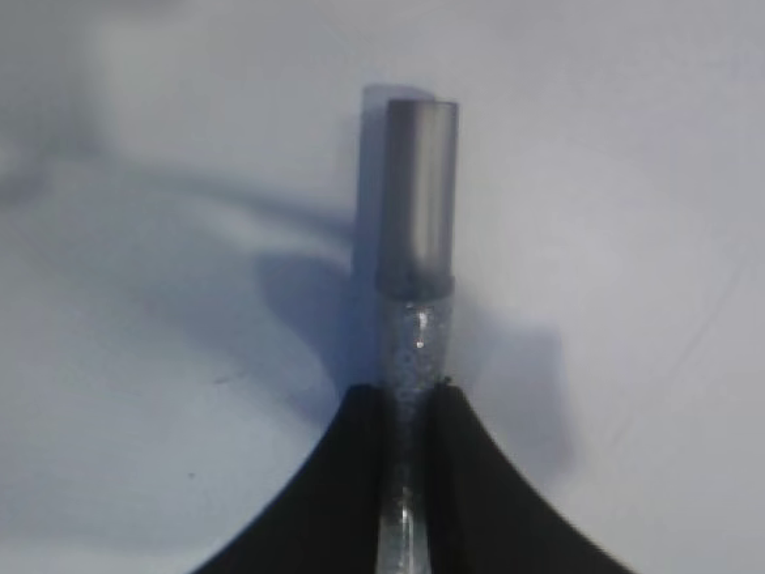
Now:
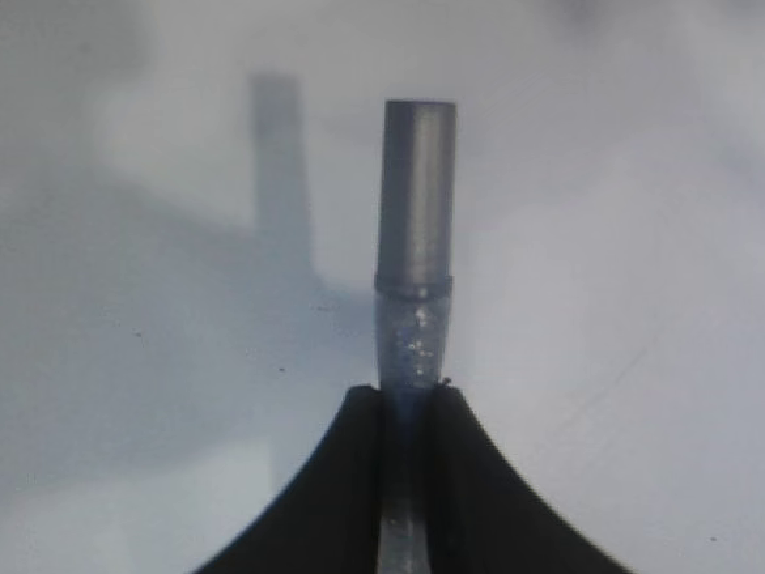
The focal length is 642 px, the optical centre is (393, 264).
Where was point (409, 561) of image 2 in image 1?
moved
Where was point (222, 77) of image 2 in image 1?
out of view
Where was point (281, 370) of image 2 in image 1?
[194, 477]
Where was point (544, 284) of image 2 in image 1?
[548, 259]
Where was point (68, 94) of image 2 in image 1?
out of view
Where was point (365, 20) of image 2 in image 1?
out of view
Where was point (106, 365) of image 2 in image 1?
out of view
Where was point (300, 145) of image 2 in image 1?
[101, 153]
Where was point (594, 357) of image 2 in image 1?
[643, 342]
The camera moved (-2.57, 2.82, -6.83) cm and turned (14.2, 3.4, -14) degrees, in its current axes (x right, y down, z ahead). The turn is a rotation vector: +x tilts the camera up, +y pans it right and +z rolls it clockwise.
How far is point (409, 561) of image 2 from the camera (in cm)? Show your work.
Match in image 1: it moved, so can't triangulate
Depth by eye ≈ 12.3 cm
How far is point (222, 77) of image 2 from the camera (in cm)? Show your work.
Match in image 1: out of view, so can't triangulate
Depth by eye ≈ 16.9 cm
